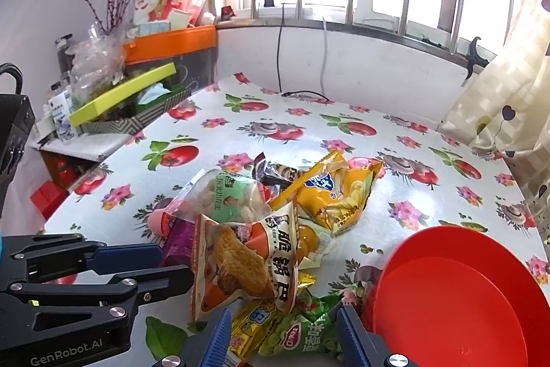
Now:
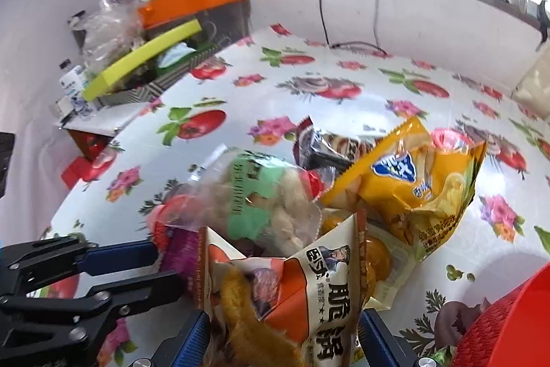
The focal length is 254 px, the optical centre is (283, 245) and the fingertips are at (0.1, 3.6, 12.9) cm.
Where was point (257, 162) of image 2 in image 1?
[231, 177]
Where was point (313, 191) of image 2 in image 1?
[266, 196]
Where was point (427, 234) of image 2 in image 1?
[339, 218]
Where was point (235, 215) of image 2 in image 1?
[217, 210]
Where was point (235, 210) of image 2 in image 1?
[216, 207]
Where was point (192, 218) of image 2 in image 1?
[185, 214]
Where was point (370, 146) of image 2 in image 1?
[305, 172]
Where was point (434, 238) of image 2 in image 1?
[344, 221]
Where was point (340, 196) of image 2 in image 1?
[283, 203]
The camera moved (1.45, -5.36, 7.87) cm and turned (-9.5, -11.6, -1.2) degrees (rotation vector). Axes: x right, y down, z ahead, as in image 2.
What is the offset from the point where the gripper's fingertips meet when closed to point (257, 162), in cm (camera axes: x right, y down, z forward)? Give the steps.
Same point in image 1: (231, 177)
Lens distortion: small
With the camera's turn undone = (231, 177) rotated by (9.5, 11.6, 1.2) degrees = (284, 131)
Disparity in y = 131 - 162 = -31 px
Pixels from centre = 131 - 245 = -114 px
Depth = (focal length · move down - pixels from centre · move ahead) / disparity = (254 · (-5.36) - (-114) · 7.87) / (-31) = (-1361.44 - (-897.18)) / (-31) = -464.26 / (-31) = 15.0 cm
Right of the camera ≈ -1.6 cm
Down from the camera ≈ -5.1 cm
Offset = (right, down, depth) - fingertips = (-1.6, -5.1, 15.0) - (0.1, 3.6, 12.9) = (-1.7, -8.7, 2.1) cm
Is that point where the fingertips would close? no
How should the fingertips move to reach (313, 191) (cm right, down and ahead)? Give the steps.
Same point in image 1: (266, 196)
Lens distortion: small
With the camera's turn undone = (266, 196) rotated by (9.5, 11.6, 1.2) degrees = (320, 150)
Disparity in y = 150 - 191 = -41 px
Pixels from centre = 150 - 245 = -95 px
Depth = (focal length · move down - pixels from centre · move ahead) / disparity = (254 · (-5.36) - (-95) · 7.87) / (-41) = (-1361.44 - (-747.65)) / (-41) = -613.79 / (-41) = 15.0 cm
Right of the camera = (x - centre x) · depth / focal length = (313 - 283) · 15.0 / 254 = 1.8 cm
Down from the camera = (y - centre y) · depth / focal length = (191 - 245) · 15.0 / 254 = -3.2 cm
Offset = (right, down, depth) - fingertips = (1.8, -3.2, 15.0) - (0.1, 3.6, 12.9) = (1.7, -6.8, 2.1) cm
Is that point where the fingertips would close? no
